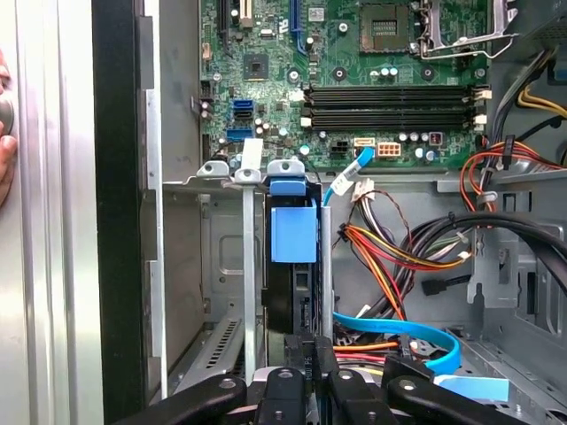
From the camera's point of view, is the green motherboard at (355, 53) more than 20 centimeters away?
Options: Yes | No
Yes
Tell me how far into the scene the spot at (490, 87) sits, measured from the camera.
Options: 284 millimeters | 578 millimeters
284 millimeters
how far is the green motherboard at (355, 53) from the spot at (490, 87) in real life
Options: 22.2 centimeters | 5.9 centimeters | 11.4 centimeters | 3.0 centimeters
11.4 centimeters
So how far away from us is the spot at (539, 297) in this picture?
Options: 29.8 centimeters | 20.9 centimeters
29.8 centimeters
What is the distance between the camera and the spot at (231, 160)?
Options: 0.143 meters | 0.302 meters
0.302 meters
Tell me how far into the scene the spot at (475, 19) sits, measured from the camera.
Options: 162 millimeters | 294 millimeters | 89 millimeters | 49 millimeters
294 millimeters
